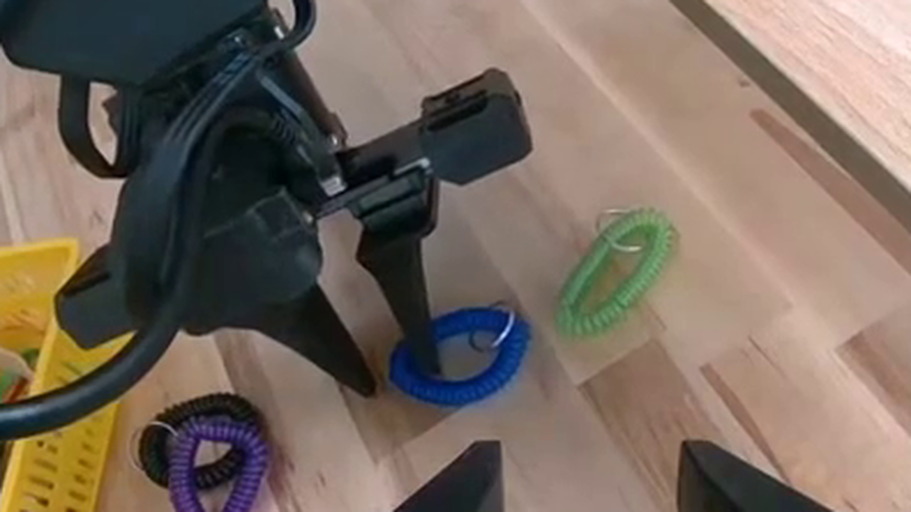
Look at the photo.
> Estimate the straight-line distance from the gripper tips to the blue coil at (453, 358). Answer in centimetres.
~22.0 centimeters.
